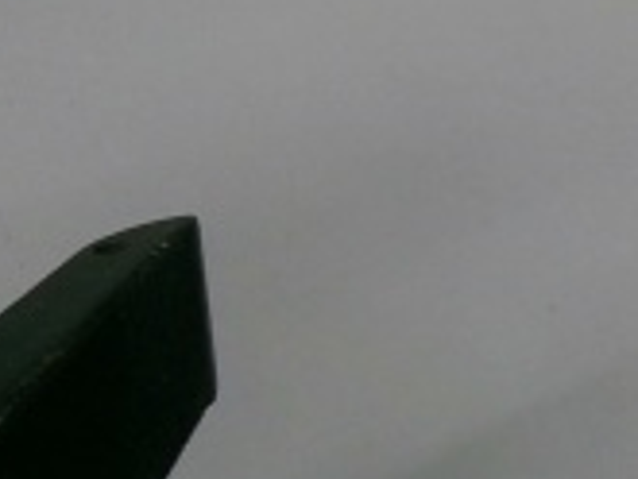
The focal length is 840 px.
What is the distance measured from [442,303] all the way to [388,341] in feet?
0.046

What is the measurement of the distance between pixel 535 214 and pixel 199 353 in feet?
0.339

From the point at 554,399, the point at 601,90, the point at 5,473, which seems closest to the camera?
the point at 5,473

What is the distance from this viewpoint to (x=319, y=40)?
220 mm

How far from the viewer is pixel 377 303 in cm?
17.1

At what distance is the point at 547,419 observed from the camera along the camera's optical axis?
6.04 inches

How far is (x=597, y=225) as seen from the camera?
17.9cm

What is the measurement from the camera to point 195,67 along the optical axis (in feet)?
0.709

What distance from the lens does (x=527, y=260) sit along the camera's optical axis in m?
0.175

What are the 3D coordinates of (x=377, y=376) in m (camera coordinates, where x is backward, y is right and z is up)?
(-0.162, 0.012, -0.026)

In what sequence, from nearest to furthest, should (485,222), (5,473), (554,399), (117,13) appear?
(5,473) → (554,399) → (485,222) → (117,13)

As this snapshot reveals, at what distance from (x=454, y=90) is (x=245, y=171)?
0.181 feet

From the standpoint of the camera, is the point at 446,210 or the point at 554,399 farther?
the point at 446,210

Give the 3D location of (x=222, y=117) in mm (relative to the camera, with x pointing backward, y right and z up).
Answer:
(-205, -22, 29)

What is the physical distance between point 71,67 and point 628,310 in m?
0.145

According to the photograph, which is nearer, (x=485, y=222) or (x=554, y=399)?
(x=554, y=399)

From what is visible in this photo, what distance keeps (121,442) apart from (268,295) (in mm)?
91

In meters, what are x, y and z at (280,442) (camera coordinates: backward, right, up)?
(-0.156, -0.006, -0.036)

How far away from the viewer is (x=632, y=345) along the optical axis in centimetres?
16.1

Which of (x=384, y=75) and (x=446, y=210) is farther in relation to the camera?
(x=384, y=75)

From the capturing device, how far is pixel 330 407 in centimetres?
15.9

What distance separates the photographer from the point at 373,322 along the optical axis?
16.9 centimetres
